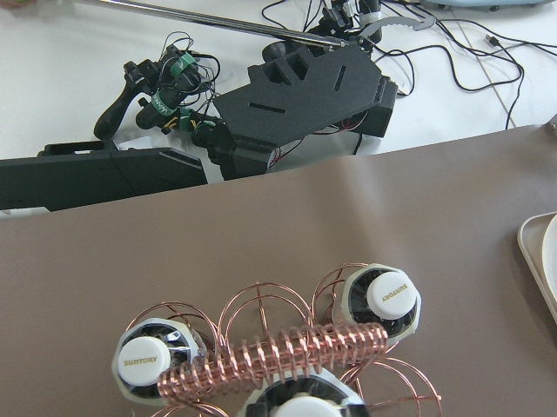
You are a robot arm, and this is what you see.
- which farther the spot at pixel (x=192, y=107) or the spot at pixel (x=135, y=220): spot at pixel (x=192, y=107)
- the spot at pixel (x=47, y=60) farther than the spot at pixel (x=538, y=245) by (centimeters): 29.3
- foreground pick, the spot at pixel (x=434, y=160) vs the spot at pixel (x=170, y=31): spot at pixel (x=434, y=160)
- the spot at pixel (x=486, y=362) to the spot at pixel (x=170, y=31) dist (centimeters): 79.5
- the spot at pixel (x=434, y=160) ↔ the spot at pixel (x=538, y=245) distance (centimeters): 16.8
- distance between the spot at pixel (x=192, y=107) and the spot at pixel (x=47, y=60) (centimeters): 33.5
